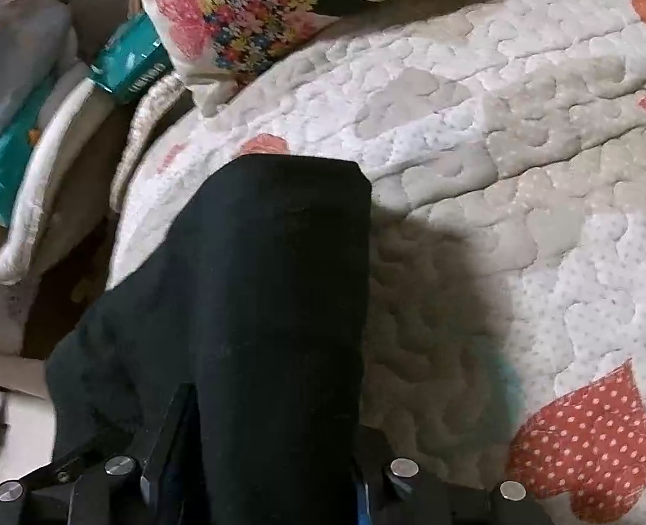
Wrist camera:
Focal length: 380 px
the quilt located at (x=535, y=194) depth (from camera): 15.1 cm
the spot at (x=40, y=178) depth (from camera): 39.3 cm
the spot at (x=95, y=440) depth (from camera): 14.0 cm
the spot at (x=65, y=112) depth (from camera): 38.2 cm
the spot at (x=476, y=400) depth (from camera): 13.3 cm
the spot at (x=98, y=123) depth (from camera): 40.2 cm
